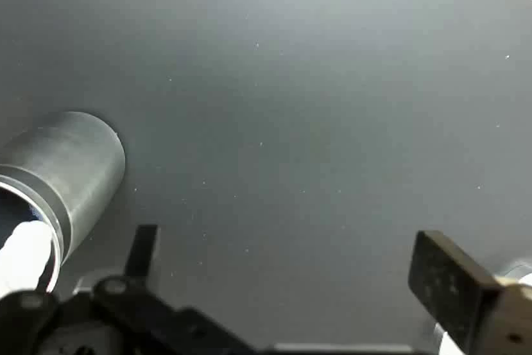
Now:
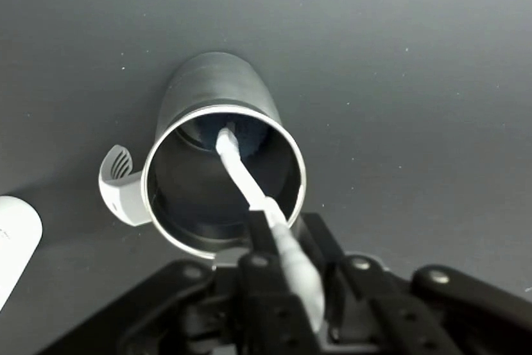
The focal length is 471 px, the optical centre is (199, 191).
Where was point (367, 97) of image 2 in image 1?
[221, 179]
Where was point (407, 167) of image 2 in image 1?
[253, 251]
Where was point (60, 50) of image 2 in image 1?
out of view
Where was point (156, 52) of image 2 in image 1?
[25, 101]
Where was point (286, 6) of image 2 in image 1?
[154, 83]
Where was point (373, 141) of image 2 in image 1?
[224, 221]
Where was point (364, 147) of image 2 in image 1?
[215, 225]
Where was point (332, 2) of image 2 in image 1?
[196, 88]
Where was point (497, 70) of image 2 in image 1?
[338, 176]
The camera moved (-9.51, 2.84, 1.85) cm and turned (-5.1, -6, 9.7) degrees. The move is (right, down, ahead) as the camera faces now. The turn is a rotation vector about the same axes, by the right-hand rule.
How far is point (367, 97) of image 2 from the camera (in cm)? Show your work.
Same point in image 1: (221, 179)
Lens distortion: small
Without the rotation = (221, 179) rotated by (5.1, 6, -9.7) degrees = (265, 129)
Disparity in x = 265 - 367 = -102 px
Pixels from centre = 265 - 199 = 66 px
Depth = (focal length × move right - pixels from centre × move ahead) / disparity = (471 × (-9.51) - 66 × 1.85) / (-102) = (-4479.21 - 122.1) / (-102) = -4601.31 / (-102) = 45.1 cm
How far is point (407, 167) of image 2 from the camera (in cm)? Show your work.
Same point in image 1: (253, 251)
Lens distortion: small
Without the rotation = (253, 251) rotated by (5.1, 6, -9.7) degrees = (309, 195)
Disparity in x = 309 - 407 = -98 px
Pixels from centre = 309 - 199 = 110 px
Depth = (focal length × move right - pixels from centre × move ahead) / disparity = (471 × (-9.51) - 110 × 1.85) / (-98) = (-4479.21 - 203.5) / (-98) = -4682.71 / (-98) = 47.8 cm
